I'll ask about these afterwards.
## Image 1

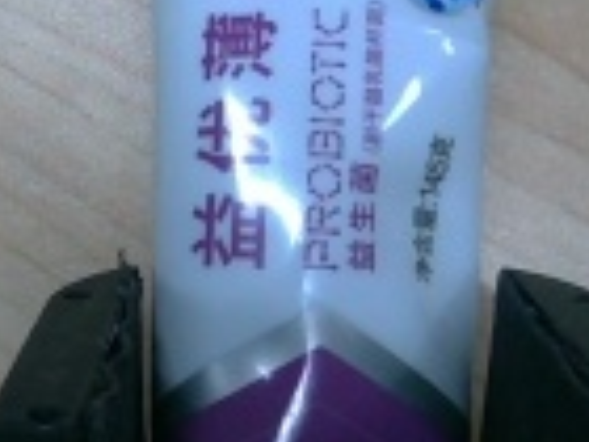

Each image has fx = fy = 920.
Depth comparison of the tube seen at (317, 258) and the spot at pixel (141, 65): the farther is the spot at pixel (141, 65).
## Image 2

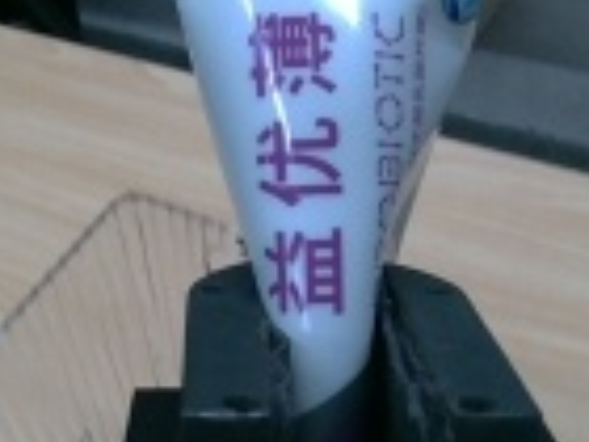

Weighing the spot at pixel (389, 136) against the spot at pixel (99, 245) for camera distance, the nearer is the spot at pixel (389, 136).
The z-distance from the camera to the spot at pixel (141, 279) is 27.8 centimeters.
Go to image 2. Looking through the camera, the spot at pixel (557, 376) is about 35.9 centimeters away.
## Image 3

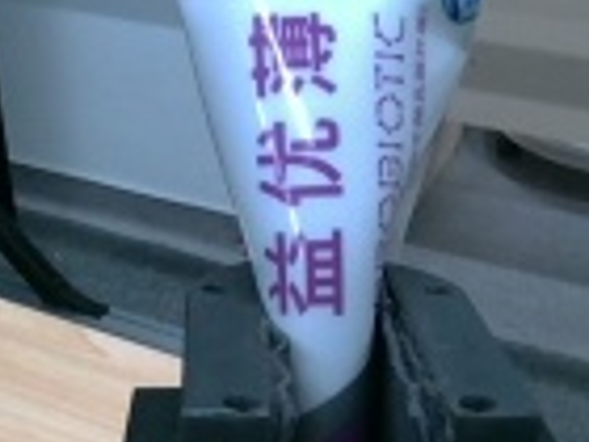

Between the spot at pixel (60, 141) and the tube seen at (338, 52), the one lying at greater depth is the spot at pixel (60, 141).
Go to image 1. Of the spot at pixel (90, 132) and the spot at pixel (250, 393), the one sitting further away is the spot at pixel (90, 132).
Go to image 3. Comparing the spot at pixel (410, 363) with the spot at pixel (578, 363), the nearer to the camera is the spot at pixel (410, 363).
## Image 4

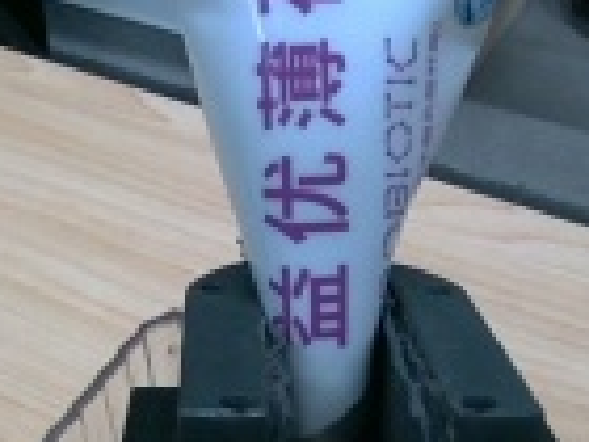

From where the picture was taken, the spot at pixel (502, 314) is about 32.5 centimeters away.
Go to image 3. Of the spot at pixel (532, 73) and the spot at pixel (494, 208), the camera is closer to the spot at pixel (532, 73).
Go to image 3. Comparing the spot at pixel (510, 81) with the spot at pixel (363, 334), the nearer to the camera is the spot at pixel (363, 334).
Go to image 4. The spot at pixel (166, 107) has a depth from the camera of 42.8 centimeters.
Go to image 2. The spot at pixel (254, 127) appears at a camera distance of 8.6 centimeters.
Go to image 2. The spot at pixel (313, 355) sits 8.9 centimeters from the camera.
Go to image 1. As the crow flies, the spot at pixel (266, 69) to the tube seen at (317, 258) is 2.1 centimeters.
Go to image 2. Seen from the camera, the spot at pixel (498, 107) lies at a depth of 156.1 centimeters.
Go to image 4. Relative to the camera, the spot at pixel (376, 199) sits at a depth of 8.7 centimeters.
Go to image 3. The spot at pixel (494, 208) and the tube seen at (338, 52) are 181.2 centimeters apart.
